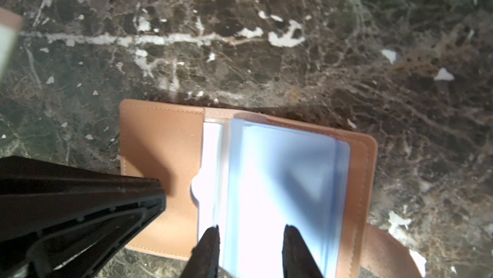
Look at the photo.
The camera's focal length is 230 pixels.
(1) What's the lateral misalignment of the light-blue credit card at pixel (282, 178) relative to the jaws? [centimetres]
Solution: right by 2 centimetres
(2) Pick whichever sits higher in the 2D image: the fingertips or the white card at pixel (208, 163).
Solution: the white card at pixel (208, 163)
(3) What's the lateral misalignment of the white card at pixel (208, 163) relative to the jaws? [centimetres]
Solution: left by 3 centimetres
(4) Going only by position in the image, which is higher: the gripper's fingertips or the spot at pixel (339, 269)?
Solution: the gripper's fingertips
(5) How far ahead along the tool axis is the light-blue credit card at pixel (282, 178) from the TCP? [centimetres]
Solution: 4 centimetres
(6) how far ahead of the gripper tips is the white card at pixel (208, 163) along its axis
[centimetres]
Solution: 6 centimetres
